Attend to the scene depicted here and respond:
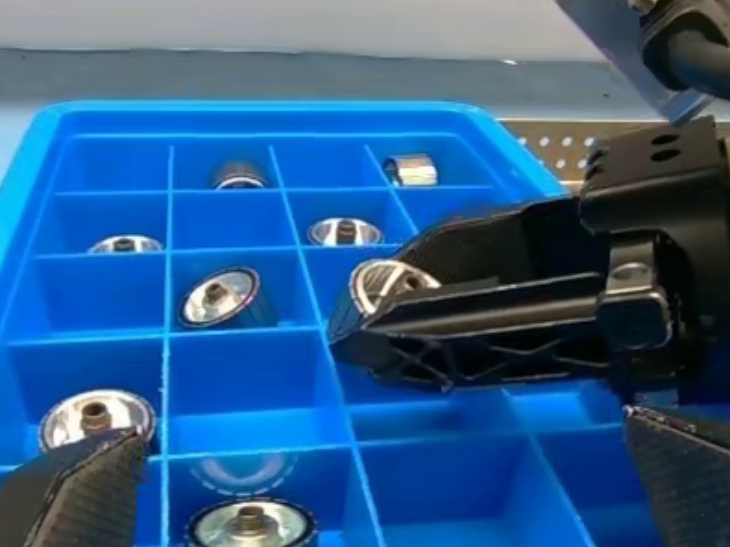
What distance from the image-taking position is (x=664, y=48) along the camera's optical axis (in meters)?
0.140

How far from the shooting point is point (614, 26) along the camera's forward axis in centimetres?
14.8

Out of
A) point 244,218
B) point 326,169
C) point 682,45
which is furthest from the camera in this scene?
point 326,169

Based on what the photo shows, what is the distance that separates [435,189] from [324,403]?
0.147 metres

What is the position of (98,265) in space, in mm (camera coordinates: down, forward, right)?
(-3, 262, -97)

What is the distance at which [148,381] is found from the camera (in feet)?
0.744

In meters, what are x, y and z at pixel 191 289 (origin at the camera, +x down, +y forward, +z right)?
(0.006, 0.268, -0.064)

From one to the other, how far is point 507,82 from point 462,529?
47.7cm

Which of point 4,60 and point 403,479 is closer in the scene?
point 403,479

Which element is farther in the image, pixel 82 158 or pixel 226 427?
pixel 82 158

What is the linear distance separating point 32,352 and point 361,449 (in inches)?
4.16

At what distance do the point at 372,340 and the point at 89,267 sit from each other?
126 millimetres

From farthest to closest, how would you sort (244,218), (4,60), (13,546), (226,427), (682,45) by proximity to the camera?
(4,60), (244,218), (226,427), (682,45), (13,546)

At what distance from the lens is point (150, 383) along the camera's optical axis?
0.745 feet

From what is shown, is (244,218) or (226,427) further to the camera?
(244,218)

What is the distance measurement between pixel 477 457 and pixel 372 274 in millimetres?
60

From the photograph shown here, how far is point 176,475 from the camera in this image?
0.184 m

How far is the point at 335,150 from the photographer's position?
369 millimetres

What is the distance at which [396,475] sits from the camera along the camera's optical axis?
20.0cm

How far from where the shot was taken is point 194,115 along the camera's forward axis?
0.351 m

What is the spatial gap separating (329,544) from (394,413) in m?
0.048

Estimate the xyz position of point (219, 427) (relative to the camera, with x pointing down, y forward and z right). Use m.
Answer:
(0.051, 0.235, -0.048)

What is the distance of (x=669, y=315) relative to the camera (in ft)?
0.487
